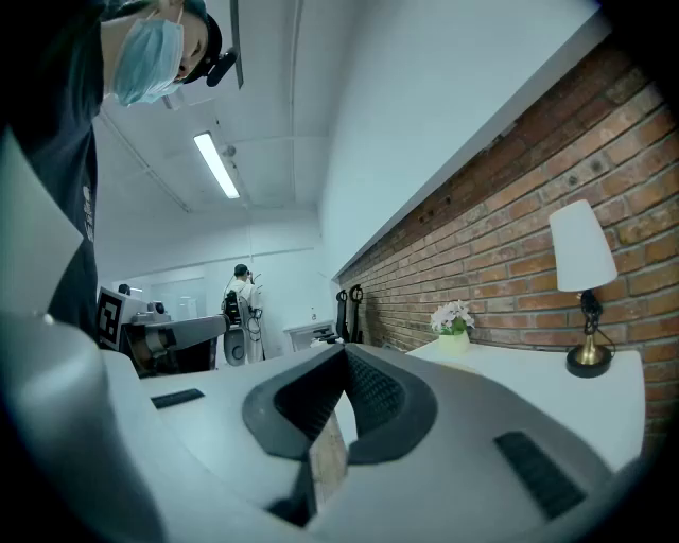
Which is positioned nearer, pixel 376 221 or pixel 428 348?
pixel 428 348

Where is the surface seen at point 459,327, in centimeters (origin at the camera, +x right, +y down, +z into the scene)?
(45.7, 23.7, 51.9)

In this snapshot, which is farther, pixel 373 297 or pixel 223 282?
pixel 223 282

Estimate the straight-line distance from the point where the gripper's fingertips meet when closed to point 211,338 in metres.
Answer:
0.169

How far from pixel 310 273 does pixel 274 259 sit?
0.753 meters

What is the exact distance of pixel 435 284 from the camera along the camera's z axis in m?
0.756

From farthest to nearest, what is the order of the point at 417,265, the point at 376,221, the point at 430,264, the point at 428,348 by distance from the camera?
the point at 376,221 → the point at 417,265 → the point at 430,264 → the point at 428,348

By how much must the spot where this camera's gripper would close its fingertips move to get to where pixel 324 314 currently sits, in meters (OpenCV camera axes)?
(-0.331, 0.811, 2.681)

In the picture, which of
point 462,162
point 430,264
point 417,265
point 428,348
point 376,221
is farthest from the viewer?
point 376,221

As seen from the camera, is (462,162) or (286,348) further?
(286,348)

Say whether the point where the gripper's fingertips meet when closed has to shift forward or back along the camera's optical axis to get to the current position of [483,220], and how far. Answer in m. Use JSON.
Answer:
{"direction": "forward", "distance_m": 0.358}

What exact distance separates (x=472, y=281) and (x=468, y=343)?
0.826 feet

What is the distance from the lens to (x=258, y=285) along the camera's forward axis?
273.5cm

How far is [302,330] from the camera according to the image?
236.6 cm

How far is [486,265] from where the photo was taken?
47.9 cm

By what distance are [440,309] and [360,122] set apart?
1.323 m

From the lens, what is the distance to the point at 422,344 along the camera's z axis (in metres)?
0.886

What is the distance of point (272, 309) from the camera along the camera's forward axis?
2.663m

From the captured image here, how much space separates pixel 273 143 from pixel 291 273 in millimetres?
2155

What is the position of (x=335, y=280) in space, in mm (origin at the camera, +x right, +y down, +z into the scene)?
(-133, 262, 2976)

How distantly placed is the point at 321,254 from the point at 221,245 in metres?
2.100

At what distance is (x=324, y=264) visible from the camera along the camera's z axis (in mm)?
3076

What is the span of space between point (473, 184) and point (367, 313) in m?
1.576

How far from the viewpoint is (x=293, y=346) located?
240.7 cm

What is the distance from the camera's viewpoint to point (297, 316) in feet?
8.849

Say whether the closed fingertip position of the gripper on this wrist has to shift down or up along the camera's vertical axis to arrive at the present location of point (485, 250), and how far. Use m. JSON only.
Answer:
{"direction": "up", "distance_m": 0.112}

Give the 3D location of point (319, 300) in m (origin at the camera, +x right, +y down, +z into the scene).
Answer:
(-0.421, 0.625, 2.857)
